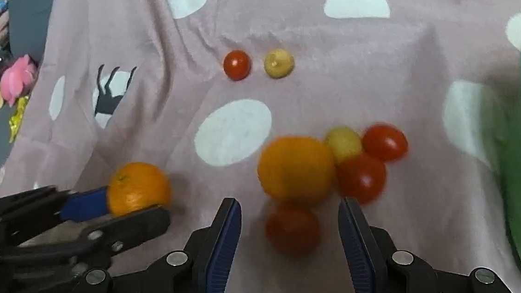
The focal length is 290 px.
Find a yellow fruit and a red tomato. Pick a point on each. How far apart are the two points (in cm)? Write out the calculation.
Yellow fruit: at (340, 140), depth: about 17.6 cm
Red tomato: at (384, 142), depth: about 16.7 cm
Gap in the image plane: about 2.6 cm
Depth gap = 17.6 - 16.7 = 0.9 cm
Total distance = sqrt(gap in the image plane^2 + depth gap^2) = sqrt(2.6^2 + 0.9^2) = 2.8 cm
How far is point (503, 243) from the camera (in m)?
0.103
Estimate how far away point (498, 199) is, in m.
0.116
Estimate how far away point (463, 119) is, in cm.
14.7
